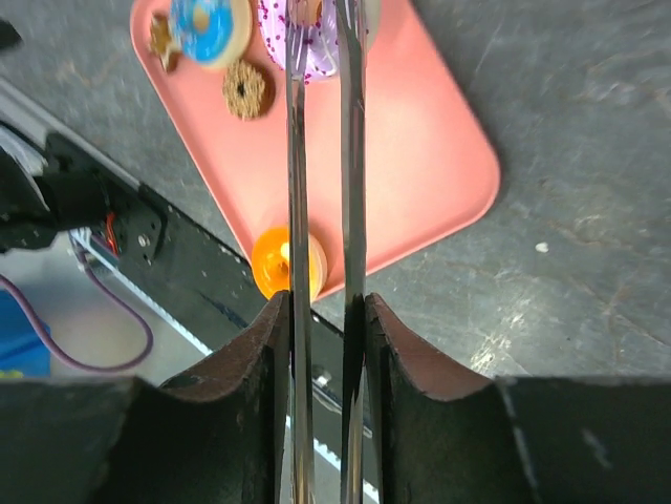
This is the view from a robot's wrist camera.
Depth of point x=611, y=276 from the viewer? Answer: Looks like 25.6 centimeters.
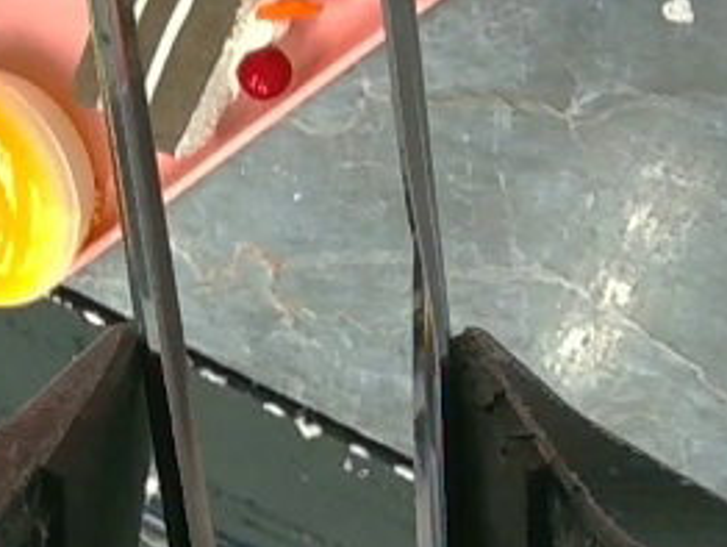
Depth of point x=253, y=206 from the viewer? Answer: Looks like 30.5 centimeters.
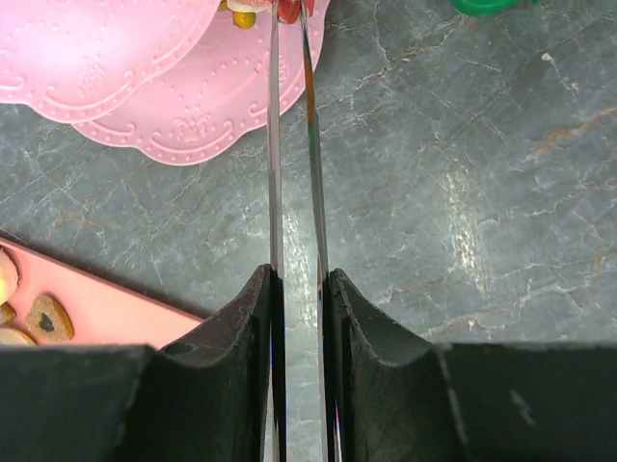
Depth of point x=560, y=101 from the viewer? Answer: Looks like 23.7 centimeters.
